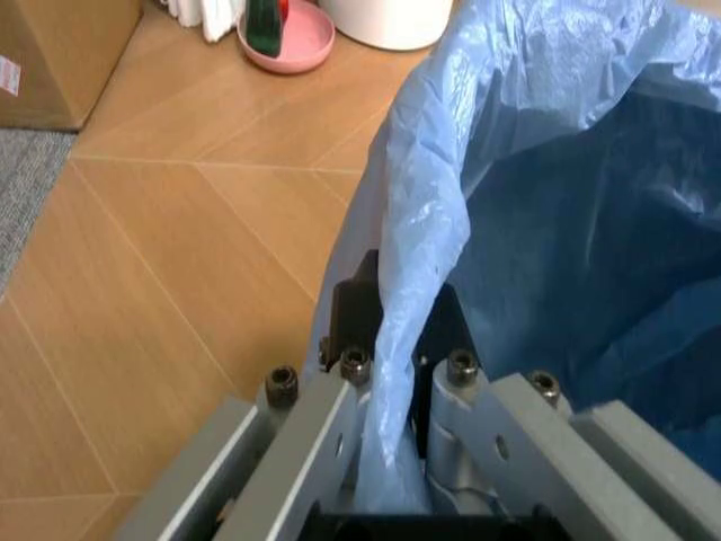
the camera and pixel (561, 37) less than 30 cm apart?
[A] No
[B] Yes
[B] Yes
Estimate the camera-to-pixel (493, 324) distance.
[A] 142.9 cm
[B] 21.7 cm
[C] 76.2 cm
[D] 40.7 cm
[B] 21.7 cm
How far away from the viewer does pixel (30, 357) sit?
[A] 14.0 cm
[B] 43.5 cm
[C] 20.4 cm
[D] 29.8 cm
[B] 43.5 cm
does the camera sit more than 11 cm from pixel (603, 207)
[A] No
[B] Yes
[B] Yes
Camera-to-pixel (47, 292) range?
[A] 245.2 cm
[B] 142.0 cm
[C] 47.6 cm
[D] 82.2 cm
[C] 47.6 cm
